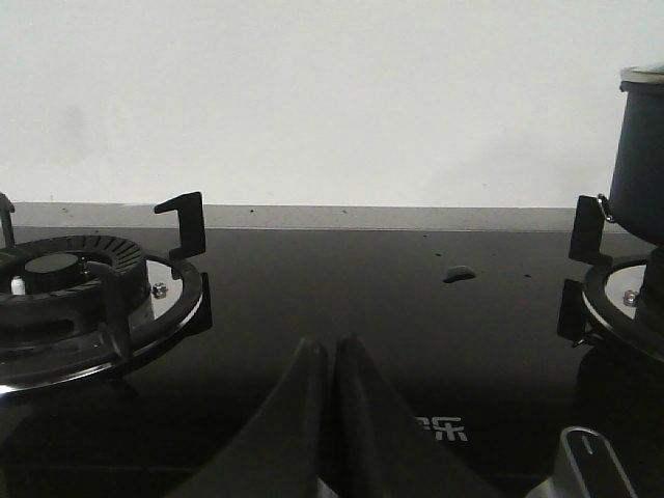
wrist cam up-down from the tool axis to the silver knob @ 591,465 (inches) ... down by 2.0
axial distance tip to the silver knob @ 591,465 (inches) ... 0.9
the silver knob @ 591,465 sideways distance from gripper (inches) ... right by 3.1
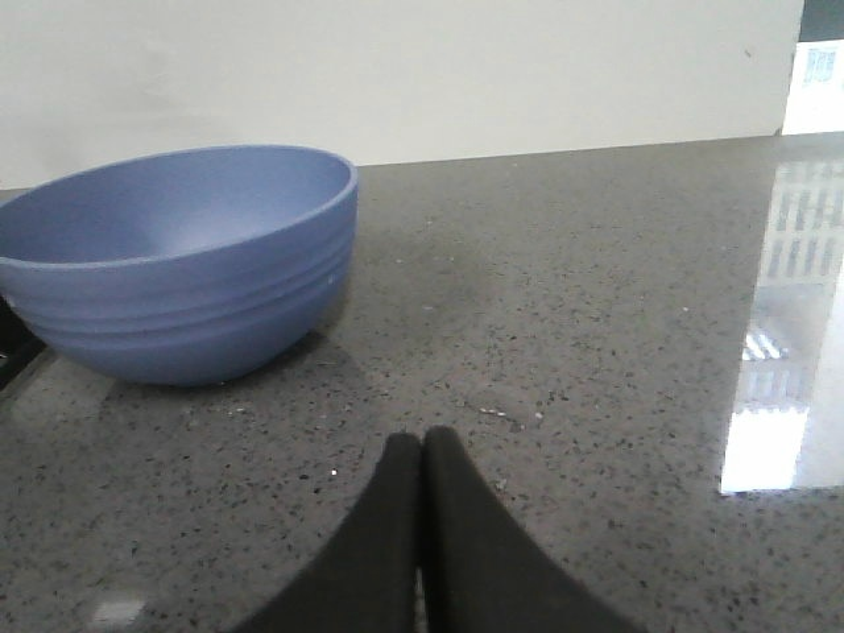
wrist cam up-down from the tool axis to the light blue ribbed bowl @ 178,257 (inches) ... up by 0.5
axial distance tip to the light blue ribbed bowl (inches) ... 3.9
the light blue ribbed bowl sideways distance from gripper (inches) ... left by 3.0
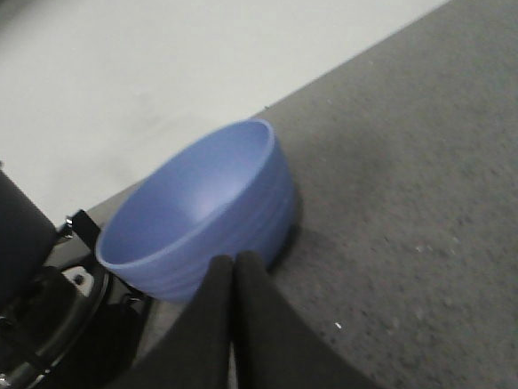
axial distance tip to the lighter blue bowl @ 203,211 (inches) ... 9.3
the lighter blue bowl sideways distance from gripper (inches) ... left by 1.0
